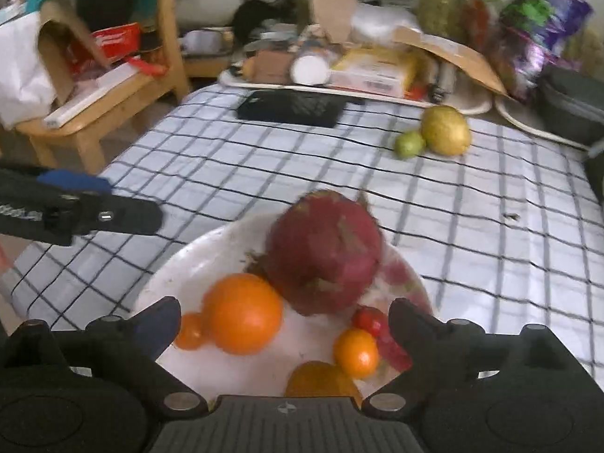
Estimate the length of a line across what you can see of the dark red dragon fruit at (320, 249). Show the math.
True size ~ 6.9 cm
Edge pixels: (278, 218), (371, 286)
Apparent size = sqrt((371 - 278)**2 + (286 - 218)**2) = 115 px
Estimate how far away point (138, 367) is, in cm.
6.6
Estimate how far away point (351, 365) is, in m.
0.186
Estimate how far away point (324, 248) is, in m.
0.189
